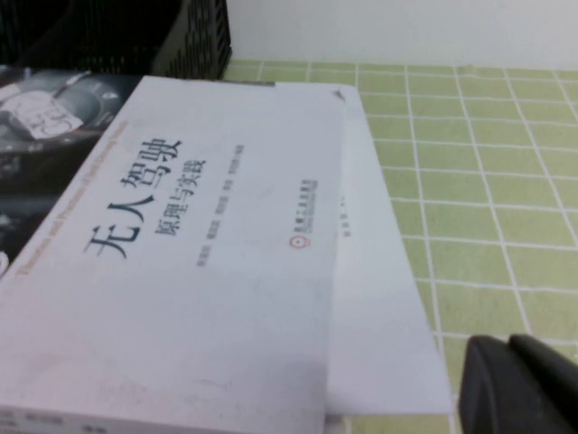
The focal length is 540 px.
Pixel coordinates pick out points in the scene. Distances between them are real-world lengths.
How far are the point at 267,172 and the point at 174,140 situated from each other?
0.144 feet

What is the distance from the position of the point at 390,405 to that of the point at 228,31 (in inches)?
16.94

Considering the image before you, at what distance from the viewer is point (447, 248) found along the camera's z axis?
1.110ft

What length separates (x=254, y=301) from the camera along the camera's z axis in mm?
163

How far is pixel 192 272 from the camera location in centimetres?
17.0

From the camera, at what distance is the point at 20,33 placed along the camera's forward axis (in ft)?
1.456

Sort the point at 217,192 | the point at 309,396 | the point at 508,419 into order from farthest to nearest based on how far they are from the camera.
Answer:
1. the point at 217,192
2. the point at 309,396
3. the point at 508,419

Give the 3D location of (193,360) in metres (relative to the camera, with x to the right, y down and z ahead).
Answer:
(-0.024, 0.037, 0.147)

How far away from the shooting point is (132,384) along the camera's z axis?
14.1cm

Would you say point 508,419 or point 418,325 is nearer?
point 508,419

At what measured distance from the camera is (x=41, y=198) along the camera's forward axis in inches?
7.72

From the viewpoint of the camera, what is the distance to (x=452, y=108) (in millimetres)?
457

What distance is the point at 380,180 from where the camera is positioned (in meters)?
0.228

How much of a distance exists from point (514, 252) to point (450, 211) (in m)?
0.048

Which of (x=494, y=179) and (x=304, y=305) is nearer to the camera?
(x=304, y=305)

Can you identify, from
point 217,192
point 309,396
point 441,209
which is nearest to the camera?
point 309,396

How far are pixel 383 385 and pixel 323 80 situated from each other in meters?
0.384

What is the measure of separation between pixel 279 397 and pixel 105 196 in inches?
3.97

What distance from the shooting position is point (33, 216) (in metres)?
0.189

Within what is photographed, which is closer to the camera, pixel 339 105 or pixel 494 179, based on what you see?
pixel 339 105

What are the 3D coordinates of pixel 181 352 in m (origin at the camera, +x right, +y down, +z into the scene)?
(-0.027, 0.035, 0.149)

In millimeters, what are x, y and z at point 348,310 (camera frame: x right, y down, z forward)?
(21, 27, 172)

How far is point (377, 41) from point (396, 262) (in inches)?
14.59
